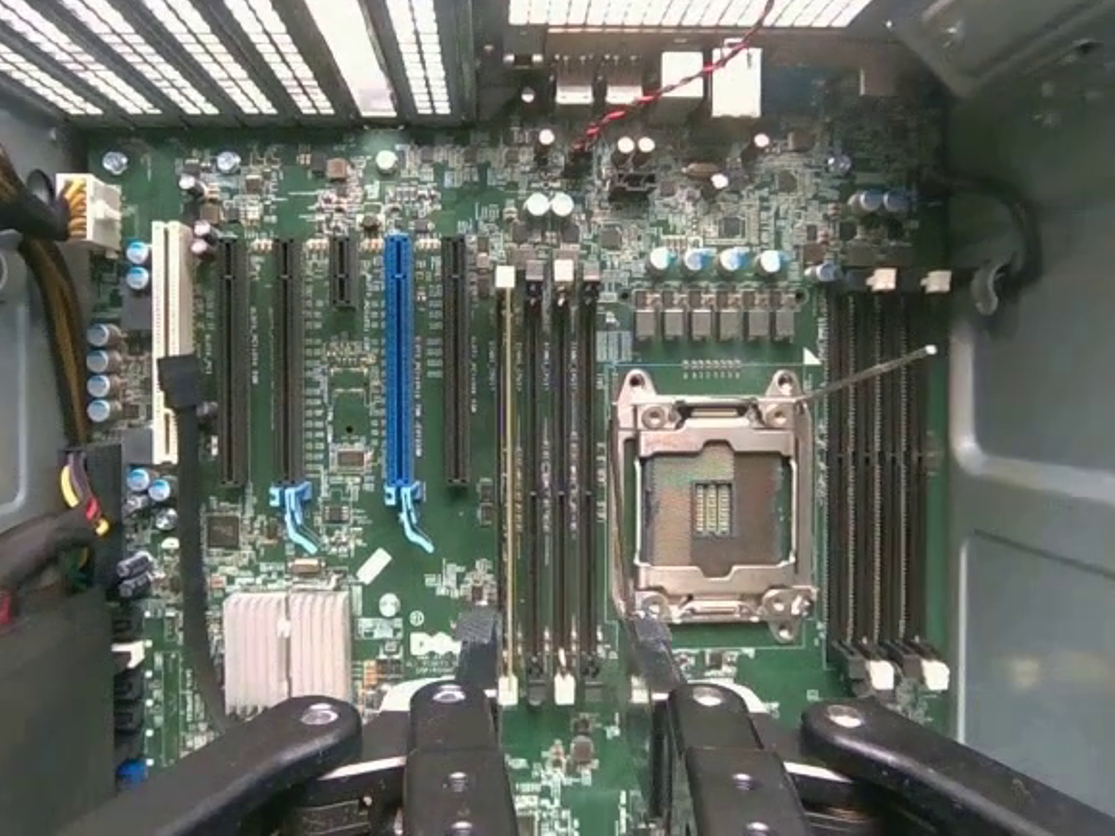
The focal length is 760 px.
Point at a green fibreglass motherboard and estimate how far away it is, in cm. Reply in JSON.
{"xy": [430, 320], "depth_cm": 28.5}
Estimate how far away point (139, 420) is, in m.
0.282
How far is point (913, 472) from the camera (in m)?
0.288
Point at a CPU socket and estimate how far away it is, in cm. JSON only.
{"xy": [713, 470], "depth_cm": 28.5}
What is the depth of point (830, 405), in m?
0.288
